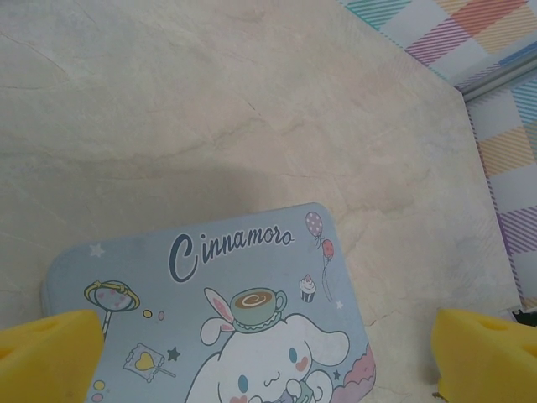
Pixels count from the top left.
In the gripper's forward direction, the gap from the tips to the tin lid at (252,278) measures seventy-seven millimetres.
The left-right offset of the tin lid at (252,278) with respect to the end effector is six millimetres to the left.
